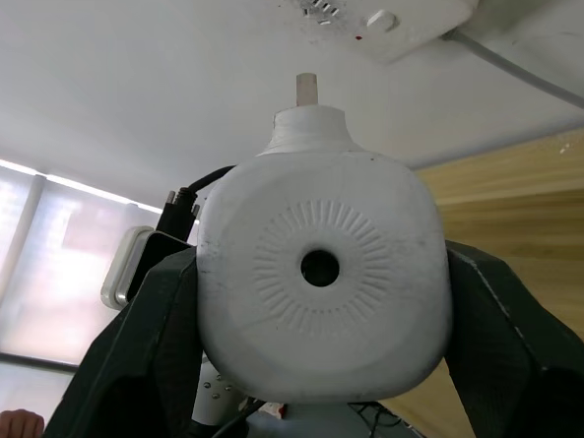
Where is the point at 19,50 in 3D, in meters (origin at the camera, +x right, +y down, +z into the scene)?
(-0.386, -0.238, 0.524)

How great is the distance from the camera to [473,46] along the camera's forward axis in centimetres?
27.7

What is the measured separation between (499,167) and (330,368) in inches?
14.65

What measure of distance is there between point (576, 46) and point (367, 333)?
27.8 centimetres

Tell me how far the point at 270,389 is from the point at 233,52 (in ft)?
1.206

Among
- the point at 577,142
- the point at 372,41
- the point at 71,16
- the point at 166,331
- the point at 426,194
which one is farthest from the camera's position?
the point at 71,16

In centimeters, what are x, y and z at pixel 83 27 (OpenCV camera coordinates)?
(-23.0, -21.2, 41.0)

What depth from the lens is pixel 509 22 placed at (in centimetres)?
24.6

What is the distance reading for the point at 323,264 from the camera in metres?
0.090

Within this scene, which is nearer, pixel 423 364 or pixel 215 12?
pixel 423 364

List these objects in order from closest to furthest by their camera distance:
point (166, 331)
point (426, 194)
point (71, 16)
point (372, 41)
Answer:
point (166, 331) < point (426, 194) < point (372, 41) < point (71, 16)

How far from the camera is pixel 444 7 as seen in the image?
0.213 metres

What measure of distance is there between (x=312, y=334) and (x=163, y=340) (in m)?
0.033

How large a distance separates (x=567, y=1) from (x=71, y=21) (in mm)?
448

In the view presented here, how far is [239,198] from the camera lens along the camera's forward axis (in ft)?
0.289

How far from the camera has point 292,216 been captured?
0.288ft

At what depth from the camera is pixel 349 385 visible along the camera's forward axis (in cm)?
8.1

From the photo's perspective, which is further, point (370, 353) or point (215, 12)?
point (215, 12)

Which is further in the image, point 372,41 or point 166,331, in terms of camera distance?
point 372,41

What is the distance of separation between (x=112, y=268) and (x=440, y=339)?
0.168m

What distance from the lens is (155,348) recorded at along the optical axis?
62 mm

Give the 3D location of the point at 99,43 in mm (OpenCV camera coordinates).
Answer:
(-227, -207, 441)

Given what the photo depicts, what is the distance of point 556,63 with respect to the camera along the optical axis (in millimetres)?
272
